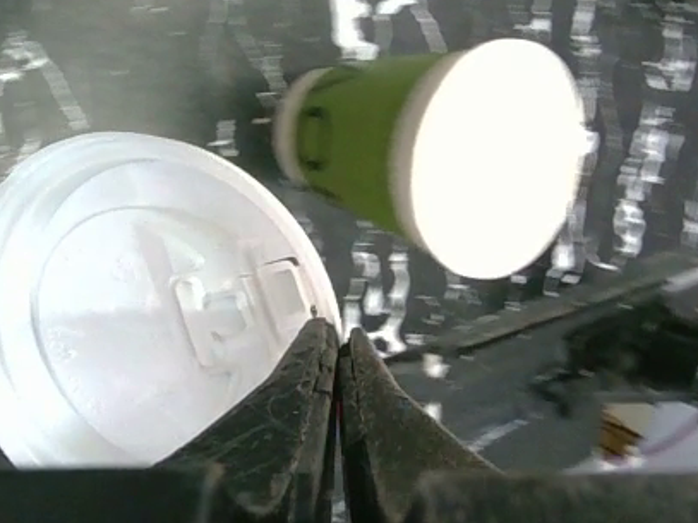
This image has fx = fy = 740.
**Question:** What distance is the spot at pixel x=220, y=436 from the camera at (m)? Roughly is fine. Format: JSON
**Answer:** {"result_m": 0.09}

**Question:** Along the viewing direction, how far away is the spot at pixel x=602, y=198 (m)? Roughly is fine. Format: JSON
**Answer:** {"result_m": 0.51}

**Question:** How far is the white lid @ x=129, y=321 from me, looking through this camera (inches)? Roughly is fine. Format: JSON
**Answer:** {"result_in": 6}

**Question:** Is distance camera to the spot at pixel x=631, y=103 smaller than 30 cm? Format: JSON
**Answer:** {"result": false}

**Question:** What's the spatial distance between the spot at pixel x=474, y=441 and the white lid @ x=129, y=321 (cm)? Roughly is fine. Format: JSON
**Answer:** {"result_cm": 38}

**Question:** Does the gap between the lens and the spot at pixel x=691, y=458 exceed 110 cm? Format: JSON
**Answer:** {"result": false}

